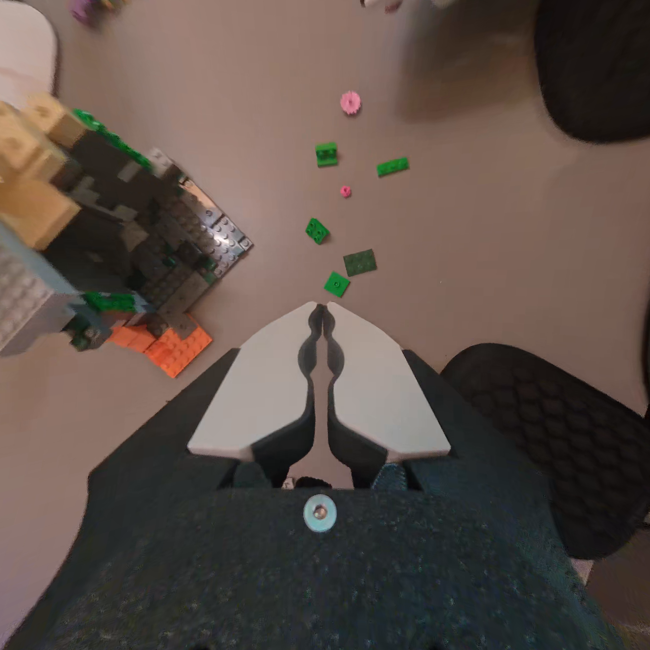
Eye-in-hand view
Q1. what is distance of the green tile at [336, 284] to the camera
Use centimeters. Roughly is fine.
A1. 22 centimeters

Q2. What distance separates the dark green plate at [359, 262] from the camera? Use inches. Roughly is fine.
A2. 9 inches

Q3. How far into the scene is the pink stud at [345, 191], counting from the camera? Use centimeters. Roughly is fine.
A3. 22 centimeters

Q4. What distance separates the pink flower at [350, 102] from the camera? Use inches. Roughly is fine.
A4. 8 inches

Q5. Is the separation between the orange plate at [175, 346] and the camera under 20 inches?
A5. yes

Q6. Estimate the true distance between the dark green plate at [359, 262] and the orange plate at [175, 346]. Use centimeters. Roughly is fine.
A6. 17 centimeters

